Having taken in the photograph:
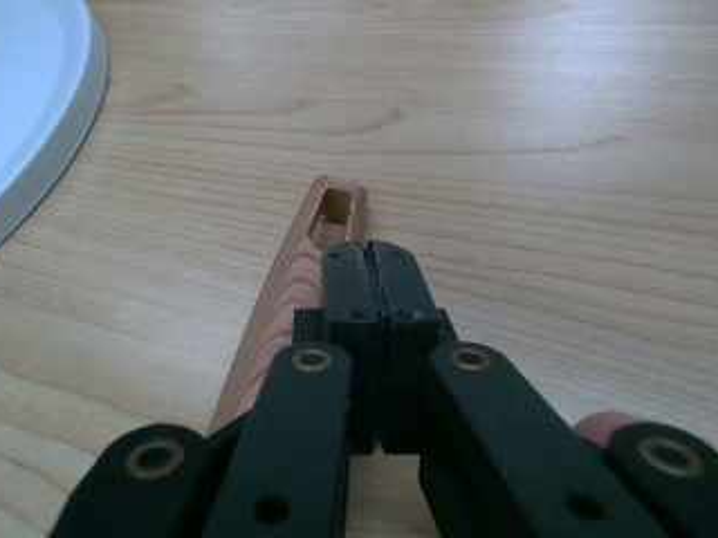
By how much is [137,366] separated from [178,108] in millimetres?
99

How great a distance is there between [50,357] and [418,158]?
0.401 feet

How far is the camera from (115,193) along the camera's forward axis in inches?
6.28

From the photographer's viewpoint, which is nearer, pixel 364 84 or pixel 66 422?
pixel 66 422

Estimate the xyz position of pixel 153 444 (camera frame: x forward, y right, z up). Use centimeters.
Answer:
(5.7, -2.5, -2.1)

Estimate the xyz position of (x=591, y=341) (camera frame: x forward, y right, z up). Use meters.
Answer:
(0.119, 0.055, -0.017)

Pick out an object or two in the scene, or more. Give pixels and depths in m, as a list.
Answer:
- wooden handle (304,270): 0.111 m

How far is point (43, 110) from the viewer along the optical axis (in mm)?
168

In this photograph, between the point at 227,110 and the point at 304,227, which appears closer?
the point at 304,227

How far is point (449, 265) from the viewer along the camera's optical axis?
13.3cm

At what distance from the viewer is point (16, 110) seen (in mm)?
171

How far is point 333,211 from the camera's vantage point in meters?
0.138

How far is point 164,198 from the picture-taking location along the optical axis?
6.15 inches

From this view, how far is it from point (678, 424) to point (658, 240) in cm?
4.7

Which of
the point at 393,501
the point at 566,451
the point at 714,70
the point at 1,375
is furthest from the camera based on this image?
the point at 714,70

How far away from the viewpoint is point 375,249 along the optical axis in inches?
3.86

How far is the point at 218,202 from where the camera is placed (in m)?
0.152

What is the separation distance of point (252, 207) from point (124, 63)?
10.1 centimetres
